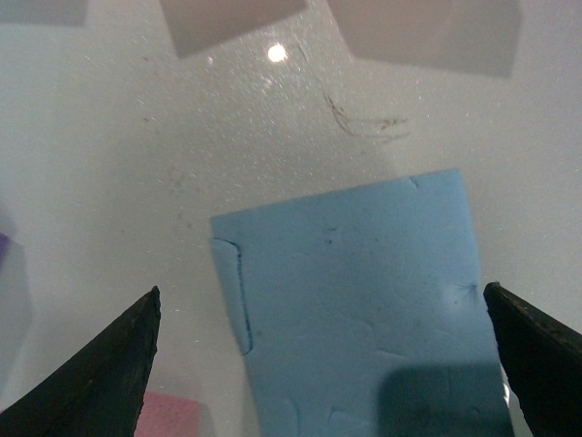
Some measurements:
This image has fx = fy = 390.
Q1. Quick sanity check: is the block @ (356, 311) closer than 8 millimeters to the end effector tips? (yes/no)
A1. No.

